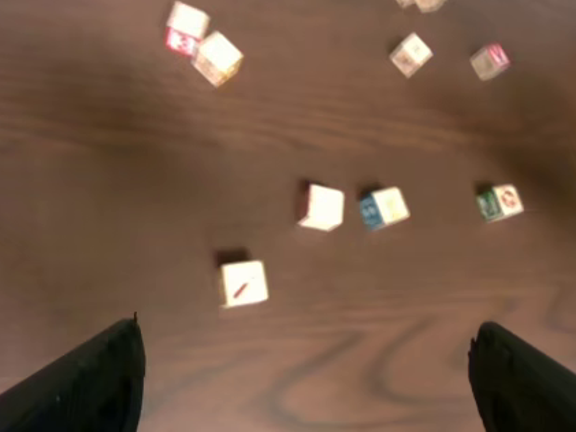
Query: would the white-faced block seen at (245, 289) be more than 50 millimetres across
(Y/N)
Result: N
